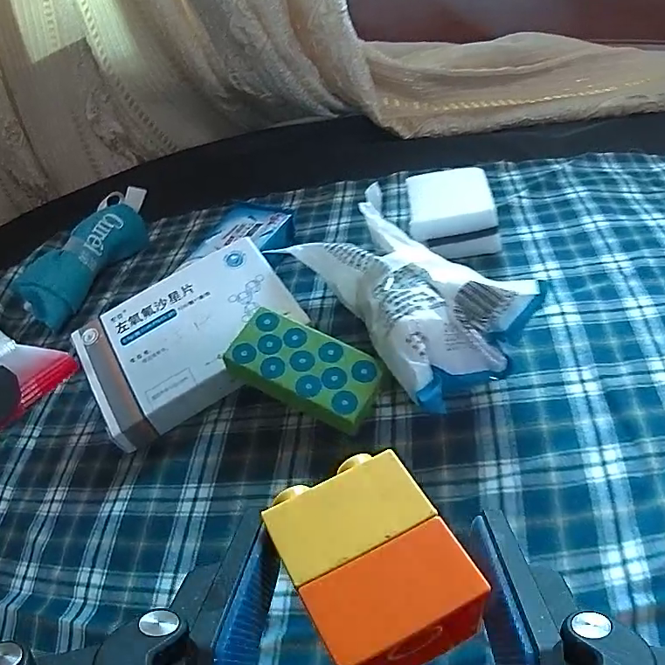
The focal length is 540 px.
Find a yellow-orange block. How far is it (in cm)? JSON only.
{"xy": [368, 504], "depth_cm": 10.6}
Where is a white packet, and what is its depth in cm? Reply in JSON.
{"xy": [436, 319], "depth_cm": 19.0}
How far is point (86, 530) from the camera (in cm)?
19.8
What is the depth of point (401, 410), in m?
0.215
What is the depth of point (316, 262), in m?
0.238
